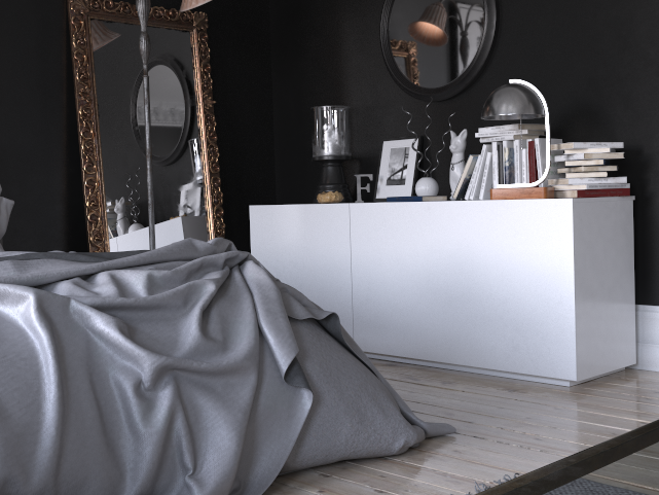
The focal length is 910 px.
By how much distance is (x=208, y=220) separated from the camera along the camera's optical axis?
6.11m

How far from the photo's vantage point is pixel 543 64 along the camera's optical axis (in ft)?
16.1

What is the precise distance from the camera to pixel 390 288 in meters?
4.98

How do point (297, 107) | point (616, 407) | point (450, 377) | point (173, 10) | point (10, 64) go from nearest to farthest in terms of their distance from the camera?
point (616, 407), point (450, 377), point (10, 64), point (173, 10), point (297, 107)

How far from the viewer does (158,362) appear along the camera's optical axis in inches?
107

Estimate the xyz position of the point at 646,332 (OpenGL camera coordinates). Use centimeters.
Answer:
(160, -43, -455)

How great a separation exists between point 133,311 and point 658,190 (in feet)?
9.17

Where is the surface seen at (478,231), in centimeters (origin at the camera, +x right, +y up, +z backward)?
(74, 8, -450)

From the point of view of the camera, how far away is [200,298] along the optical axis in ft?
9.88

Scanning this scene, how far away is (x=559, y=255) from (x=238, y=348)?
6.03ft

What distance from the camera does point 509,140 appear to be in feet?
15.6

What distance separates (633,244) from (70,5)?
11.7 ft

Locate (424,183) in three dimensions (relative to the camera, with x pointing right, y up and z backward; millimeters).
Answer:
(537, 361, -5139)

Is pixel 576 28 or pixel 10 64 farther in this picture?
pixel 10 64

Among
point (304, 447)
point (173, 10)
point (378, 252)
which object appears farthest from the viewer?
point (173, 10)

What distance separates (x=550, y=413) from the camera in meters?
3.75

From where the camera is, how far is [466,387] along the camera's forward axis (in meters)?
4.31

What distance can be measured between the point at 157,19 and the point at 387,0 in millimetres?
1493

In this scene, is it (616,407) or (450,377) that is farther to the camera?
(450,377)

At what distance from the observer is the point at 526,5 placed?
4.98 m

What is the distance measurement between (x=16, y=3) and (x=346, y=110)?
206 cm

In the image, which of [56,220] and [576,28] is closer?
[576,28]

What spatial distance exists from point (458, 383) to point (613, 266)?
3.09ft
